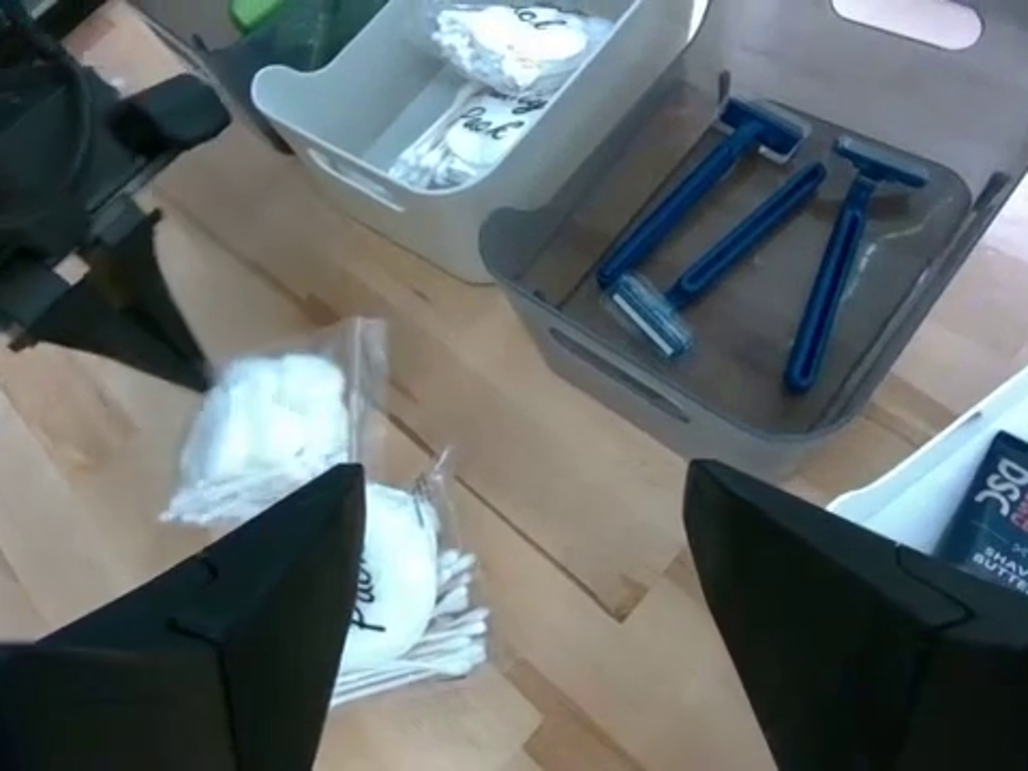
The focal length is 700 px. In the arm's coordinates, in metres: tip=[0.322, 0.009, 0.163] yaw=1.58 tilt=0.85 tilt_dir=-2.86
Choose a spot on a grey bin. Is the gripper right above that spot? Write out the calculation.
Grey bin: pixel (992, 108)
Spot straight below the gripper: (640, 625)
Error right in the image ≈ 0.158 m
Error up in the image ≈ 0.186 m
Image right, in the arm's axes = (cos(yaw), sin(yaw)) = (cos(1.58), sin(1.58)) = (-0.009, 1.000)
Image up, in the arm's axes = (-sin(yaw), cos(yaw)) = (-1.000, -0.009)
Move = error right × image right + error up × image up = 0.158 × (-0.009, 1.000) + 0.186 × (-1.000, -0.009) = (-0.187, 0.156) m
New position = tip + move = (0.322, 0.009) + (-0.187, 0.156) = (0.135, 0.165) m
Length of the move = √((-0.187)² + 0.156²) = 0.244 m
Lined up (within 0.02 m)? 0.244 ≥ 0.02, so no
